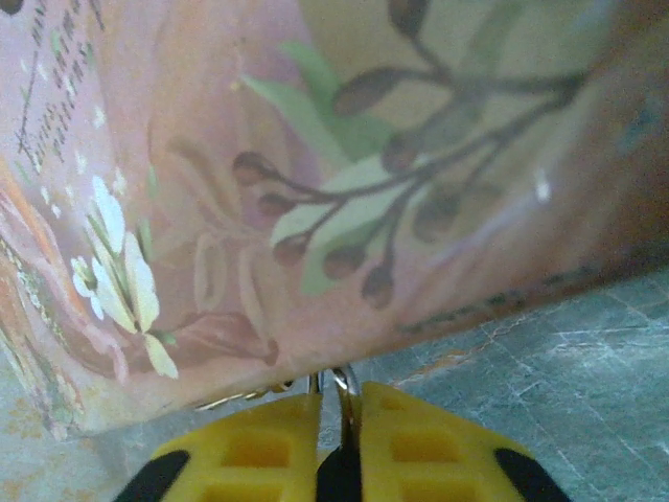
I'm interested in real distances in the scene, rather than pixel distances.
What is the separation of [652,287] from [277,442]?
9.1 centimetres

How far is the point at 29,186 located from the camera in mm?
77

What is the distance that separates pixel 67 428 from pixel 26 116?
96mm

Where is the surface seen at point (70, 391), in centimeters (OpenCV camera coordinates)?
(-7.0, 3.8, 10.6)

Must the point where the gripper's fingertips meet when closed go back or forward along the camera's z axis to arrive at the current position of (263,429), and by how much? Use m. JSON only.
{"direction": "back", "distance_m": 0.023}

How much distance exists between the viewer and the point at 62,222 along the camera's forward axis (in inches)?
2.94

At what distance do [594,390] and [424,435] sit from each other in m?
0.068

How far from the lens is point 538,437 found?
0.126m

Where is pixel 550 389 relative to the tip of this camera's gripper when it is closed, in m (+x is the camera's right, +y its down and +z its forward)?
(0.061, 0.006, 0.025)

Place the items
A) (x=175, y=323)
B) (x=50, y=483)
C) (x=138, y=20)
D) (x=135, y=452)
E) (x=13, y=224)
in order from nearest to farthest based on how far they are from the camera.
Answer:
1. (x=138, y=20)
2. (x=175, y=323)
3. (x=13, y=224)
4. (x=135, y=452)
5. (x=50, y=483)

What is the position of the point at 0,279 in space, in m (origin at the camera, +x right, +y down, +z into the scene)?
(-0.091, 0.009, 0.109)

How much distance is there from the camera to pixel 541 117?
37 millimetres

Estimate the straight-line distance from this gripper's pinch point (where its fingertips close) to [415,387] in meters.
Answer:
0.065

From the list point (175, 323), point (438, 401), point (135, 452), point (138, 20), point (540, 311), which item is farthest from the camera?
point (135, 452)

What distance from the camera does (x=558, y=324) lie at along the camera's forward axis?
0.110 meters

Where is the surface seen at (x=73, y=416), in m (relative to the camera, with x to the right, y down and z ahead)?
(-0.073, 0.047, 0.112)

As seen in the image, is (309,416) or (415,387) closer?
(309,416)

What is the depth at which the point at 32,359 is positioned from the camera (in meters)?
0.118

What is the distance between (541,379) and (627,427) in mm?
23

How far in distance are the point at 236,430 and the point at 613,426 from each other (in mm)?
102

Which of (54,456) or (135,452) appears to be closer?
(135,452)

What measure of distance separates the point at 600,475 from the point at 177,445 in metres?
0.119

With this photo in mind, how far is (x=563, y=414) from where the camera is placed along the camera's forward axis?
0.118 meters

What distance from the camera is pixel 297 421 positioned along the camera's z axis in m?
0.072

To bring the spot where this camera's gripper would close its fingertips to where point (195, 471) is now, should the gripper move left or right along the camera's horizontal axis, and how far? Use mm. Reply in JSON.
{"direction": "left", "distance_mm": 21}

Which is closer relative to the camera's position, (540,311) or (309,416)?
(309,416)

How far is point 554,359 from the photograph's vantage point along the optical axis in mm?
114
